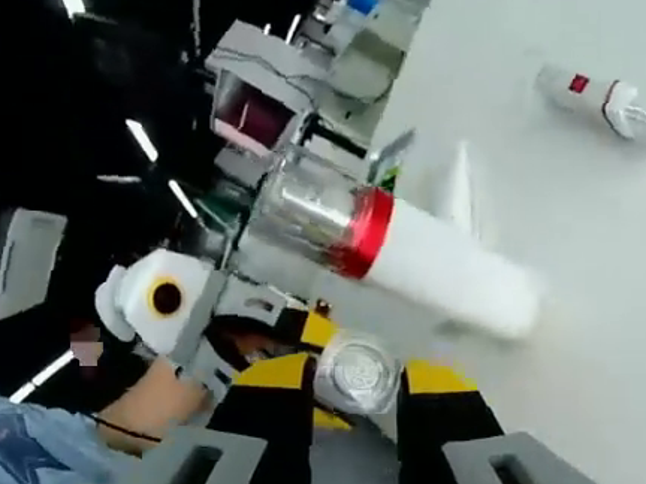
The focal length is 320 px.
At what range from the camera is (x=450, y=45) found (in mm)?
423

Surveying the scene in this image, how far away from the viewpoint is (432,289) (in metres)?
0.12

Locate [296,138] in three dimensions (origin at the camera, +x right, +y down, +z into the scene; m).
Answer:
(-0.063, -0.237, 0.700)

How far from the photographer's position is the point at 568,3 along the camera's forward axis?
0.574 ft

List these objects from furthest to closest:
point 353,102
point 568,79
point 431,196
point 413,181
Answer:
point 353,102
point 413,181
point 431,196
point 568,79

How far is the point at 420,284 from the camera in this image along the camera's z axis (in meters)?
0.12

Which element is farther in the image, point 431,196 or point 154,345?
point 431,196

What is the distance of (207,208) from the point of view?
141.4 centimetres

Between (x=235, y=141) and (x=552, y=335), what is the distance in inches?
39.20

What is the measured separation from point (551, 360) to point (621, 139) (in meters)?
0.14

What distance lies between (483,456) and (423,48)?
0.69 meters

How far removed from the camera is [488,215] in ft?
0.75

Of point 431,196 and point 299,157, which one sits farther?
point 431,196

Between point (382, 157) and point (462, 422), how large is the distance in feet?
1.56

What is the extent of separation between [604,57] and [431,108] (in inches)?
11.02

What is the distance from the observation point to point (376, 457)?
0.721ft

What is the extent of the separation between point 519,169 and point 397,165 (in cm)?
23.6

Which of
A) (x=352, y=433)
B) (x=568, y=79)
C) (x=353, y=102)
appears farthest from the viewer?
(x=353, y=102)

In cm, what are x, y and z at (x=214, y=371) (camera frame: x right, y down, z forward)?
(-7.7, 9.1, 20.0)

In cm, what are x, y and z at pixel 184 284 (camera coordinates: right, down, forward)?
(-9.6, 3.1, 20.3)

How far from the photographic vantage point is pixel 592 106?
0.12 metres

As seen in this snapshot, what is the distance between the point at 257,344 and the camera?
241mm
